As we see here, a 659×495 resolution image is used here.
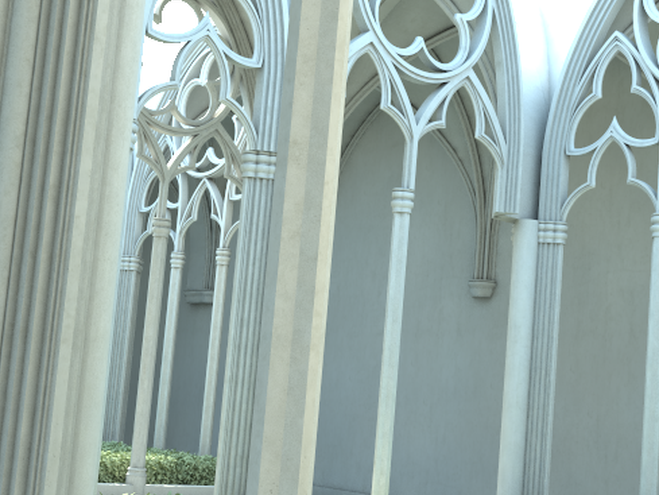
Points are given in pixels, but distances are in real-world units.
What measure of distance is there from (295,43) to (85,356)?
70.7 inches

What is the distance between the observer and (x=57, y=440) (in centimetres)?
431

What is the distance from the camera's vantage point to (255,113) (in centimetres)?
1114

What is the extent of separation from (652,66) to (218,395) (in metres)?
14.6

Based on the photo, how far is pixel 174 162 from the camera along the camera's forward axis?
16.0 m

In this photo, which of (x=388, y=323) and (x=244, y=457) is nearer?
(x=244, y=457)

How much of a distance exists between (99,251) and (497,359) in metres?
15.3

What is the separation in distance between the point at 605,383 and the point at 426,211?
5.01 meters

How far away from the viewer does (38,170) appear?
14.6ft

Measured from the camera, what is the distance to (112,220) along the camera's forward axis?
4.74 m

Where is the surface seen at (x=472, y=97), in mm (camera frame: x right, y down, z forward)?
(1558, -1630, 13033)

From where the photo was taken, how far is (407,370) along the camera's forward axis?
21.0 m

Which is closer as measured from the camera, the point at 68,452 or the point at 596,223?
the point at 68,452

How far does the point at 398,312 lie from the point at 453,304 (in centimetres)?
837

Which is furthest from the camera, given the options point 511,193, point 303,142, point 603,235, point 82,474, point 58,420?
point 603,235

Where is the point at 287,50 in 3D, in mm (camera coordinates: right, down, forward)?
(-119, -561, 3419)

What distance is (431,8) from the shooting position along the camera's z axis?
1700cm

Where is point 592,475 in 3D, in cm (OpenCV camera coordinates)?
(391, 339, 1768)

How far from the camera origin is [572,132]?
44.6 ft

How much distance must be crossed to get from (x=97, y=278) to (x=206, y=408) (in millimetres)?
13718

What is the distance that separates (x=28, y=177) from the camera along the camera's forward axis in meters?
4.48

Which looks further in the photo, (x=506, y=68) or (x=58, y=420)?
(x=506, y=68)

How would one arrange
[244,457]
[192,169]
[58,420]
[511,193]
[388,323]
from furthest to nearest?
1. [192,169]
2. [511,193]
3. [388,323]
4. [244,457]
5. [58,420]
